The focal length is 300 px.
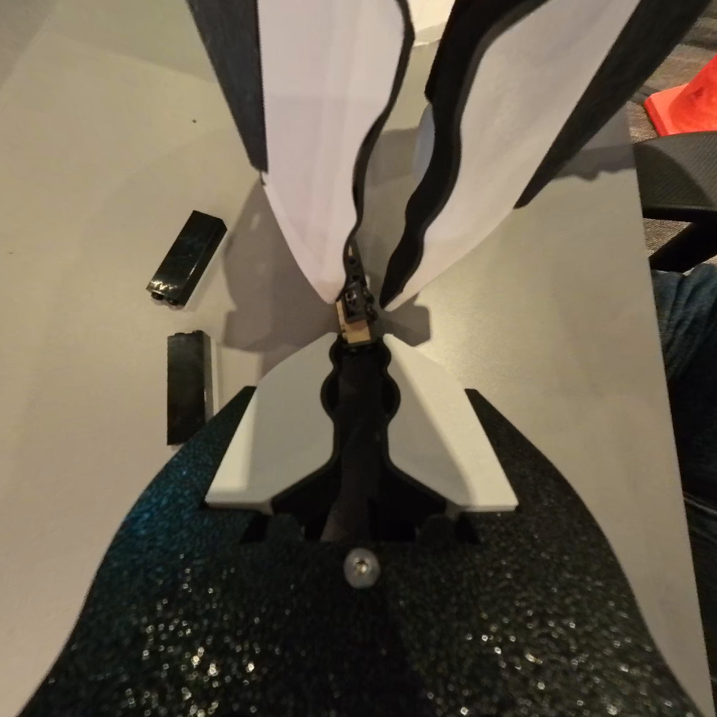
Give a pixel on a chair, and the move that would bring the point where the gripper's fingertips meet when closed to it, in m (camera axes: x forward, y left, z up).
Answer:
(679,170), offset (0.112, -0.272, 0.151)

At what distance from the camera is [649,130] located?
1.139 m

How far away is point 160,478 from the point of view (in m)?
0.067

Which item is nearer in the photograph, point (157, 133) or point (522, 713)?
point (522, 713)

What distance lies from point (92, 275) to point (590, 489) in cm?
25.6

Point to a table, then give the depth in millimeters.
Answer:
(186, 258), 146 millimeters

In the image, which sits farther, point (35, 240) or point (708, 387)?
point (708, 387)

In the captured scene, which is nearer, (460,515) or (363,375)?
(460,515)

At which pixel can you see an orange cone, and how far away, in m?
[686, 97], 1.040 m

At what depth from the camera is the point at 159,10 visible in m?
0.204

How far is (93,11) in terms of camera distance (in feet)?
0.658

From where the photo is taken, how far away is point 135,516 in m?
0.060

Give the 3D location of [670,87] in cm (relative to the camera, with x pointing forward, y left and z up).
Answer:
(120.0, -124.3, 108.3)

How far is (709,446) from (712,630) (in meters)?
0.096

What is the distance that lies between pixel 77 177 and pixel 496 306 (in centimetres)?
23.7

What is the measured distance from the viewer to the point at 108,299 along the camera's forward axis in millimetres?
147

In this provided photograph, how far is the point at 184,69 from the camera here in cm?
19.1

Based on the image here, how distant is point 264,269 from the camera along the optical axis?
0.156 metres

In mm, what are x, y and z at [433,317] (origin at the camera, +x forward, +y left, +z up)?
(153, -38, 21)
